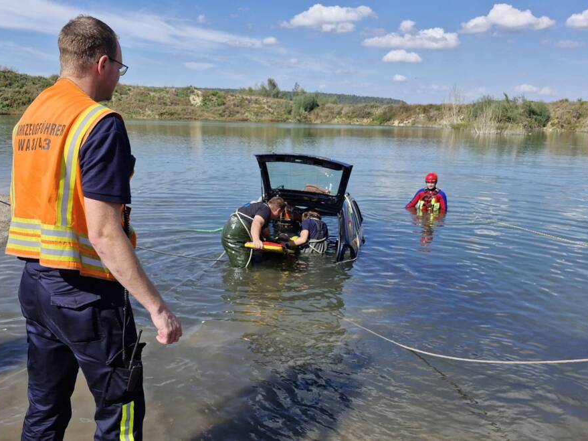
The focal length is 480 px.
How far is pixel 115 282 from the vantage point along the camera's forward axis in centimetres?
205

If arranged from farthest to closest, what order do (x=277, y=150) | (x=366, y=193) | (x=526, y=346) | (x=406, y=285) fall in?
(x=277, y=150), (x=366, y=193), (x=406, y=285), (x=526, y=346)

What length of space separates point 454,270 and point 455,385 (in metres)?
3.65

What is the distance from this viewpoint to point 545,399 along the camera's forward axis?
4.20 metres

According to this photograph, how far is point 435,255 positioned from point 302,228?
2.47 m

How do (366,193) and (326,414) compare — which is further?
(366,193)

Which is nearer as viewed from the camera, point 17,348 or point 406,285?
point 17,348

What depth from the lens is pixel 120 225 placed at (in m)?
1.87

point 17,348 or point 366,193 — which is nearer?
point 17,348

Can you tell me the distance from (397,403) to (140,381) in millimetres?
2571

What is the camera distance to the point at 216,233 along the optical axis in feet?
30.9

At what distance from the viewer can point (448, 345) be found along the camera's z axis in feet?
16.8

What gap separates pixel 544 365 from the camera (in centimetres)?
478

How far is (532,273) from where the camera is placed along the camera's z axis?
763 cm

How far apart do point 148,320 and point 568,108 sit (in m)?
73.7

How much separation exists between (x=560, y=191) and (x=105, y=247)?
1686cm

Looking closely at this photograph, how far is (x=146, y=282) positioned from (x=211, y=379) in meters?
2.47

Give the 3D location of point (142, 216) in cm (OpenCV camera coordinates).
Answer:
(-338, -9, 1059)

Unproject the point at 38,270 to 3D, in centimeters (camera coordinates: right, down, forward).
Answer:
(-111, 21, 205)

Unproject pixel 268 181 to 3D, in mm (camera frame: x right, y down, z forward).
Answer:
(-473, -729, 8895)

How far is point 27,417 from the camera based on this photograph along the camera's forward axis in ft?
7.30

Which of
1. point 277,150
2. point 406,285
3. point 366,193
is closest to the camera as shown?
point 406,285

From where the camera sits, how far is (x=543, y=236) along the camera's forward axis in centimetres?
1000
